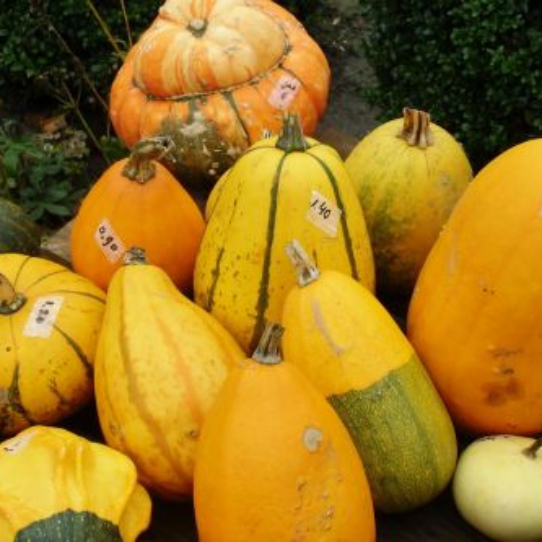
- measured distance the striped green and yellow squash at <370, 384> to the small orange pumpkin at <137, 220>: 7.8 in
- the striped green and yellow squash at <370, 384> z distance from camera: 28.4 in
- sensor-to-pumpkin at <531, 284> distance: 28.1 in
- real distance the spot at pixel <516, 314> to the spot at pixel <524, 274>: 1.0 in
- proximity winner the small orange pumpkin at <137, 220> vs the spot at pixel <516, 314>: The spot at pixel <516, 314>
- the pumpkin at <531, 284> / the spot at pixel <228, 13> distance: 16.1 in
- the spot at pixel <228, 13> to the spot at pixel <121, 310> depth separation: 11.0 in
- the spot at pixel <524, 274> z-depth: 28.0 in
